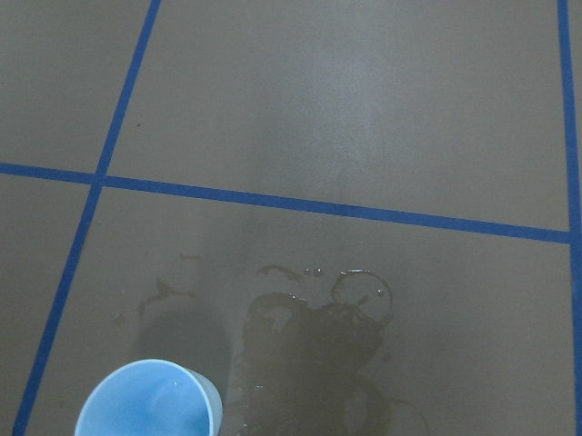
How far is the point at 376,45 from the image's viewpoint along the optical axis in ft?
1.30

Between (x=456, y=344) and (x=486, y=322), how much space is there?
2.9 cm

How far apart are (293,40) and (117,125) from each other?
18.1cm

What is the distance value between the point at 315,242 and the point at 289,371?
101 millimetres

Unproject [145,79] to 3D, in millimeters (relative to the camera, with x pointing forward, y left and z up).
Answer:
(390, 136, 128)

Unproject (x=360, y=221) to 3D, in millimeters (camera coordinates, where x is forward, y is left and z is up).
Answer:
(345, -57, -4)

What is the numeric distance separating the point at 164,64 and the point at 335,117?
6.67 inches

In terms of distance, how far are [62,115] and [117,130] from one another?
2.16 inches

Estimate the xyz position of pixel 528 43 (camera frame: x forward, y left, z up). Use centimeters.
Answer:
(39.4, -22.4, 16.4)

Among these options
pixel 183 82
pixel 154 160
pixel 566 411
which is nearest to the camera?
pixel 566 411

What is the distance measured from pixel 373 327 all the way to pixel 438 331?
0.05 metres

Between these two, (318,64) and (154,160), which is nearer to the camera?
(154,160)

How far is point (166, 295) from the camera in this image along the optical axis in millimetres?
329

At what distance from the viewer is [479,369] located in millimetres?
309

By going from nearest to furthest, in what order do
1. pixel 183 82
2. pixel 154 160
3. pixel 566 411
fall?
1. pixel 566 411
2. pixel 154 160
3. pixel 183 82

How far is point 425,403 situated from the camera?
0.995 feet

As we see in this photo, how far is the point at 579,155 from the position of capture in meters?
0.36

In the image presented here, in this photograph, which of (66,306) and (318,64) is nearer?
(66,306)

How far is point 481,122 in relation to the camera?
37.0 cm

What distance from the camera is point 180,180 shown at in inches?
14.12

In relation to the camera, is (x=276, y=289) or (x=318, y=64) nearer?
(x=276, y=289)

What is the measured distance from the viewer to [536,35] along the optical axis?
39.6cm

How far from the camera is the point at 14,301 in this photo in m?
0.33
